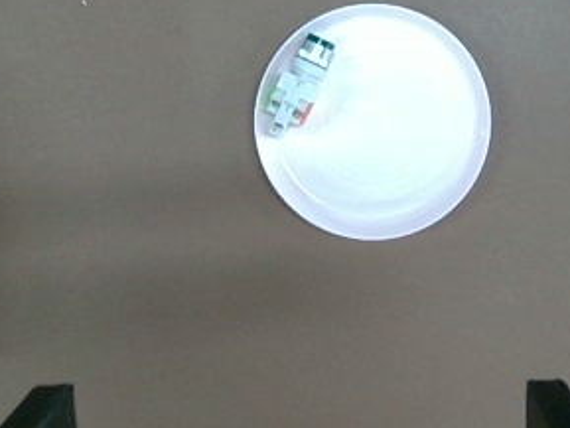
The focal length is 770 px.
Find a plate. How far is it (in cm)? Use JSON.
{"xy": [389, 154], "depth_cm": 61.1}
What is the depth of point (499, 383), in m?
0.620
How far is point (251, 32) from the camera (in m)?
0.612
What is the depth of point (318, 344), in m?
0.623
